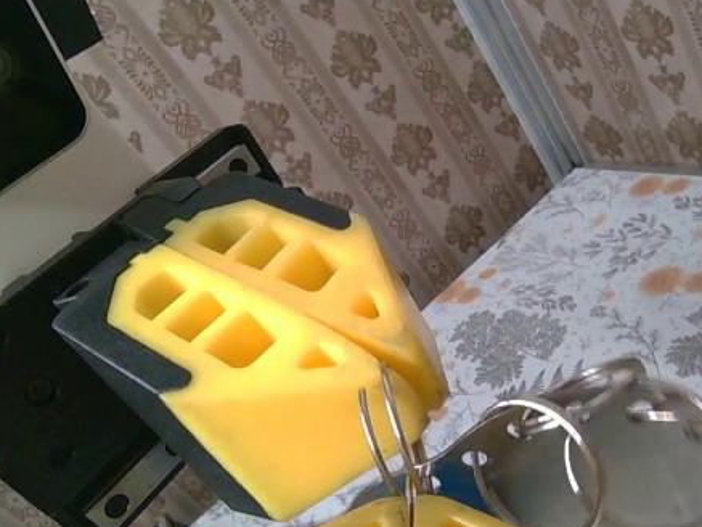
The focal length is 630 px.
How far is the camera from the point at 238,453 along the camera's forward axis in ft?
0.341

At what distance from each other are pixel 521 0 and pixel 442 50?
11.4cm

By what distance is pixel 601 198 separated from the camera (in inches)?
29.78

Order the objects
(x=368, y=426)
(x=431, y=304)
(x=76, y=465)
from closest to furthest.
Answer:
(x=368, y=426) < (x=76, y=465) < (x=431, y=304)

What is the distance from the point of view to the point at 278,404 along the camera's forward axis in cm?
9.9

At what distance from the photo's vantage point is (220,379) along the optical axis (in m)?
0.102

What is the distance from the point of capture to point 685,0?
1.930 ft

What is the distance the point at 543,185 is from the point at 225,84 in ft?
1.557

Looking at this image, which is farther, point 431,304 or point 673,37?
point 431,304

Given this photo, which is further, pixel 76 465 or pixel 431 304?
pixel 431 304

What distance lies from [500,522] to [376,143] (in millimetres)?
759

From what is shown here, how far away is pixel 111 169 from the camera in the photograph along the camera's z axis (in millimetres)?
155

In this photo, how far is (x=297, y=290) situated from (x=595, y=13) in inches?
27.76

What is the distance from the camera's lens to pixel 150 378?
0.345 ft

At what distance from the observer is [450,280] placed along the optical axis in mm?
891

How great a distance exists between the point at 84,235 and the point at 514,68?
794 millimetres

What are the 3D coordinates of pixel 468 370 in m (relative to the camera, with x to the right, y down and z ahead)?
(0.124, 0.113, 0.652)

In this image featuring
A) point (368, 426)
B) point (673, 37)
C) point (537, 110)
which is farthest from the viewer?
point (537, 110)

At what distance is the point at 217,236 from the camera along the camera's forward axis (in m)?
0.133

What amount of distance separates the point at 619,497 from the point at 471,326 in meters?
0.302

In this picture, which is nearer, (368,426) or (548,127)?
(368,426)

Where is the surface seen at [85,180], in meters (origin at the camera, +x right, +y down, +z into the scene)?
(-0.061, -0.019, 0.150)

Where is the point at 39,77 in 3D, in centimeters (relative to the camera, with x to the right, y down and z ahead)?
(-6.1, -3.6, 12.8)
